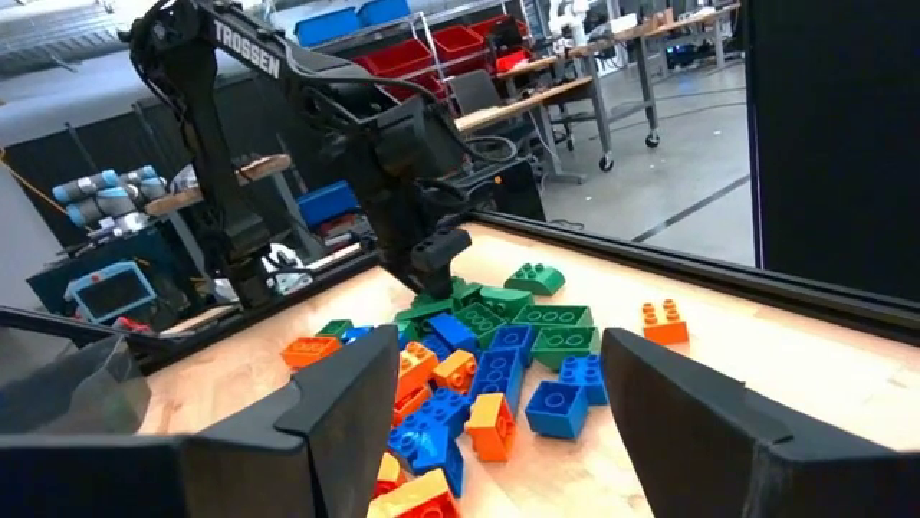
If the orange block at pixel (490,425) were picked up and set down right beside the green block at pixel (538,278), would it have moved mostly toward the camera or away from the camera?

away from the camera

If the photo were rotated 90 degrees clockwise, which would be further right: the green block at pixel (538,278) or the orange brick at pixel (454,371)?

the green block

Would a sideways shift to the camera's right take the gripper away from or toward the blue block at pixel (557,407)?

toward

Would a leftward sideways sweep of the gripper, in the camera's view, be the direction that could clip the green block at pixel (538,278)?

no

